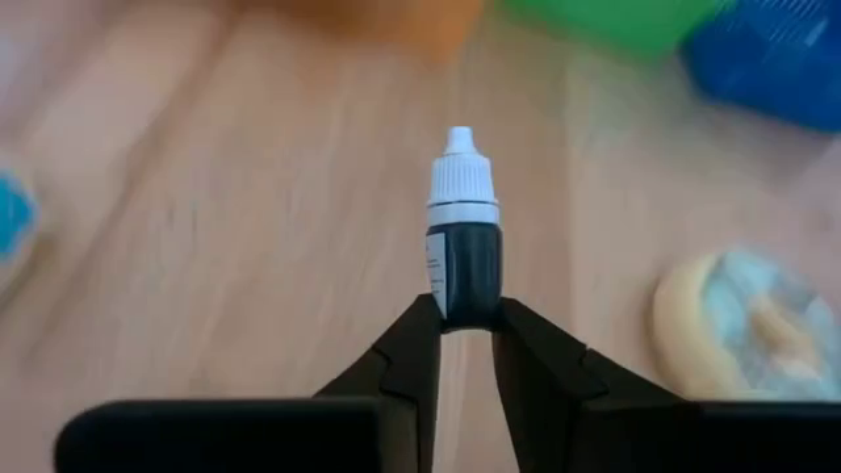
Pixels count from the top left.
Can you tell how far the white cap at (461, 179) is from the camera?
It's roughly 10.4 centimetres from the lens.
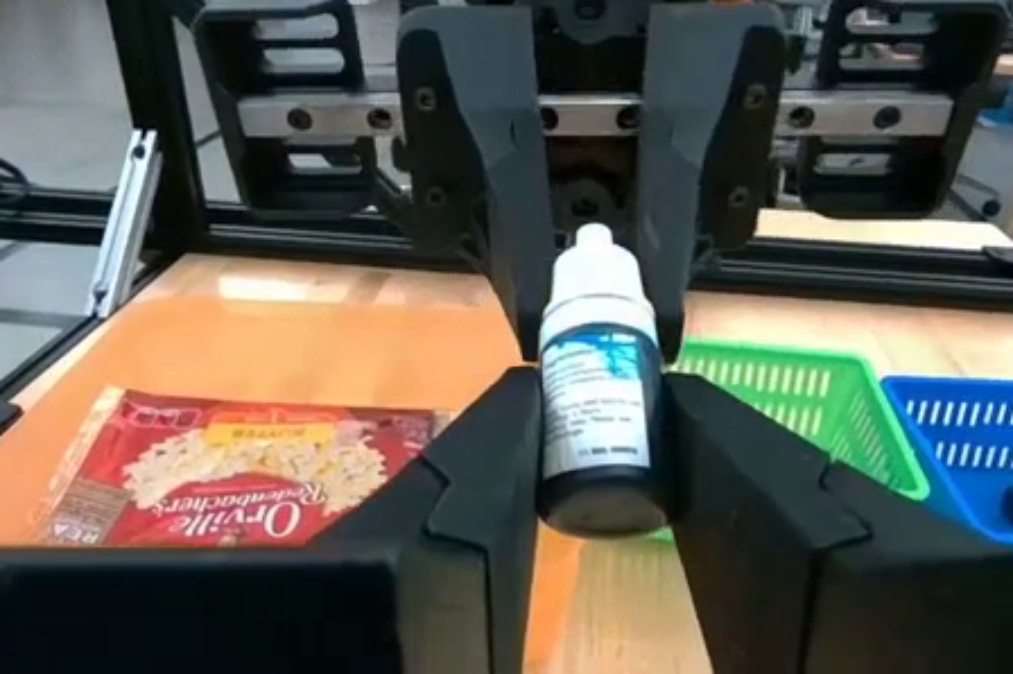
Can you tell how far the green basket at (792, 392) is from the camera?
It's roughly 41.4 centimetres from the lens.
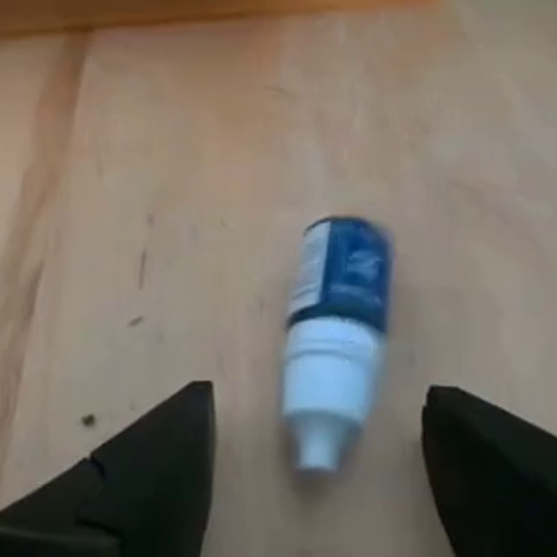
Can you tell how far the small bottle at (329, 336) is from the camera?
It's roughly 10.5 centimetres from the lens.
